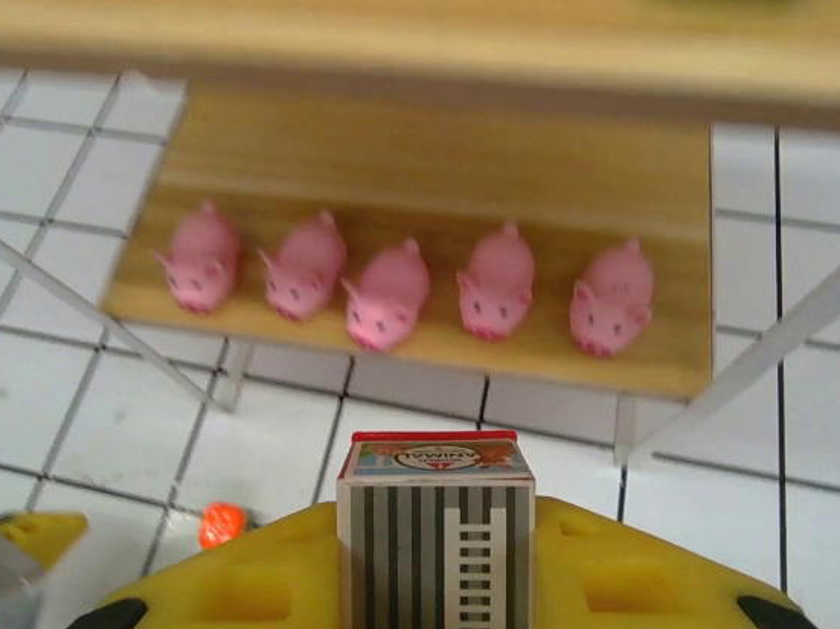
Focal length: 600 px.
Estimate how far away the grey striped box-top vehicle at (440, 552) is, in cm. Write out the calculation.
True size ≈ 2.5 cm
Endpoints: (337, 552), (532, 552)
Apparent size = 532 - 337 = 195 px
Distance from the camera = focal length · true size / apparent size = 600 · 2.5 / 195 = 7.7 cm
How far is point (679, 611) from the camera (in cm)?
6.3
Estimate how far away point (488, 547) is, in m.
0.078
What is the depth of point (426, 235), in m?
0.297
